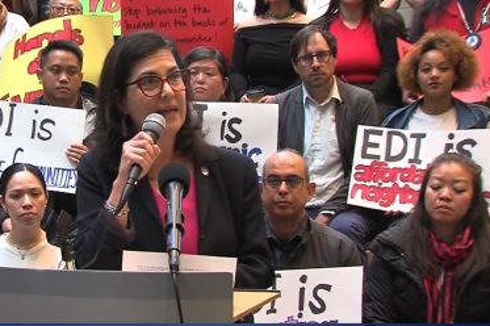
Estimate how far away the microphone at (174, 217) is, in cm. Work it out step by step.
Edge pixels: (173, 162), (173, 272)
Real span across the view ≈ 25.3 cm
Apparent span = 272 - 162 = 110 px
Focal length ≈ 1020 px
Depth = focal length × real span / apparent span = 1020 × 25.3 / 110 = 234.6 cm
